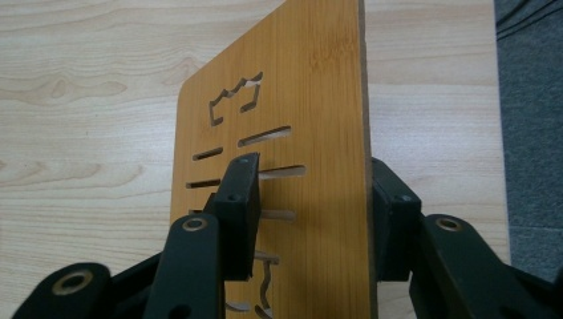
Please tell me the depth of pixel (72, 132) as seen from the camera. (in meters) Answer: roughly 0.207 meters
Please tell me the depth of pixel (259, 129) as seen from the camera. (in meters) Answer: roughly 0.107 meters
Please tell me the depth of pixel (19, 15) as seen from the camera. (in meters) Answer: roughly 0.235 meters
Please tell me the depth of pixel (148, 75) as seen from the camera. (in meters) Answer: roughly 0.202 meters
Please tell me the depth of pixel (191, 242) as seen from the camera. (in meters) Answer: roughly 0.063 meters
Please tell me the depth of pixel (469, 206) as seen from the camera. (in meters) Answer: roughly 0.151 meters
